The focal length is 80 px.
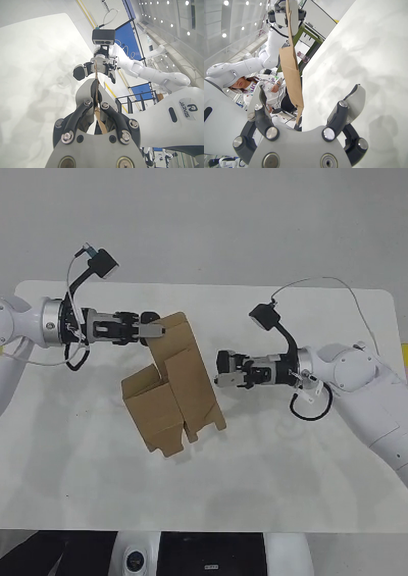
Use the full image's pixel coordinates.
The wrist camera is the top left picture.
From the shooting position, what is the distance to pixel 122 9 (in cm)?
205.4

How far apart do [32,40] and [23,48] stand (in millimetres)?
58

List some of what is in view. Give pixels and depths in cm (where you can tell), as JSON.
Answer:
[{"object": "white cover", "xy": [187, 111]}, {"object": "white banner", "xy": [104, 6], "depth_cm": 208.8}, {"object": "blue panel", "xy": [125, 37], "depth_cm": 251.9}]

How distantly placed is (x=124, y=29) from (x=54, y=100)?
2994mm

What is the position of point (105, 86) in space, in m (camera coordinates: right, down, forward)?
(0.218, 0.026, 2.097)

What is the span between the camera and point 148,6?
4299mm

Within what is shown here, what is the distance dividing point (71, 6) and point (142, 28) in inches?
215.31

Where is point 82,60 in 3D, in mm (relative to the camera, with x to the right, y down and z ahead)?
(-104, -178, 534)

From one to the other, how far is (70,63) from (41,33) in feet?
0.587

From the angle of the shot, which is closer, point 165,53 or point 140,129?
point 140,129

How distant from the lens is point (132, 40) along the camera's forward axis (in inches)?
100.14

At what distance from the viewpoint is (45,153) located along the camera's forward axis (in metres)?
0.223

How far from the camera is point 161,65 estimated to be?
4.745 meters

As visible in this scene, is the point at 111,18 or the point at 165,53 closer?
the point at 111,18

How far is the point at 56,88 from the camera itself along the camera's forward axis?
0.321 metres

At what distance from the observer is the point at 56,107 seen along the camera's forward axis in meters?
0.301

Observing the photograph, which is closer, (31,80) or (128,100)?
(31,80)

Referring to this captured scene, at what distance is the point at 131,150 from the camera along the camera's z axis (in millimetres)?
50
